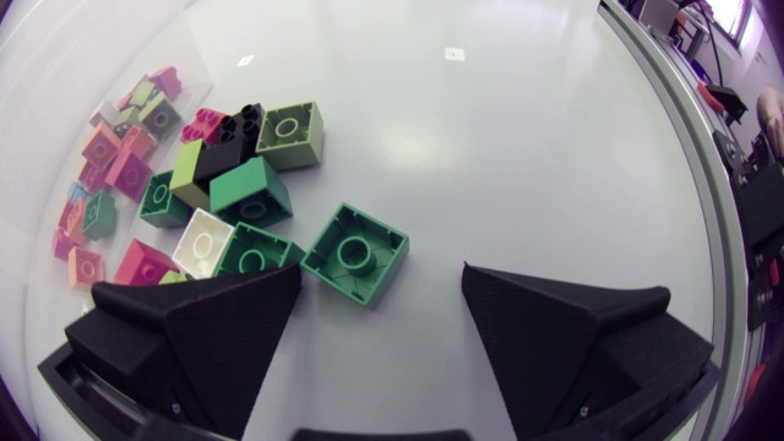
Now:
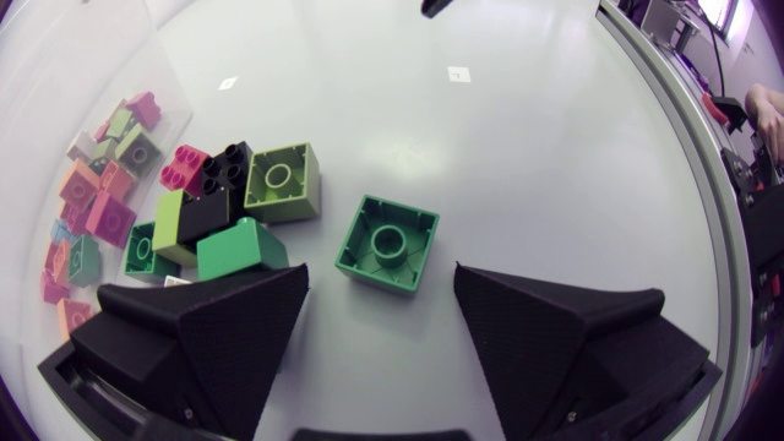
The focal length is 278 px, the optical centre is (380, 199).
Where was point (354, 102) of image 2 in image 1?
[359, 74]
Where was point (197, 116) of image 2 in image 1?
[216, 88]
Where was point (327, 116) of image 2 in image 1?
[334, 86]
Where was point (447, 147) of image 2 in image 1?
[439, 113]
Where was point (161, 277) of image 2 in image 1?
[173, 219]
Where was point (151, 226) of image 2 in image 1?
[169, 173]
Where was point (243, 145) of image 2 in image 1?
[257, 106]
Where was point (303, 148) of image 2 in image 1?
[309, 106]
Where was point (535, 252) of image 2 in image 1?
[517, 206]
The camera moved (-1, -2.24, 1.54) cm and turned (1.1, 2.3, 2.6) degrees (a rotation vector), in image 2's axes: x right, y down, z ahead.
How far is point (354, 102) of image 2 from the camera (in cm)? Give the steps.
In image 1: (359, 74)
Lens distortion: too large to triangulate
Depth by eye: about 17.3 cm
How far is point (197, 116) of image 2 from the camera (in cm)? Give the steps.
In image 1: (216, 88)
Lens distortion: too large to triangulate
Depth by eye: about 19.1 cm
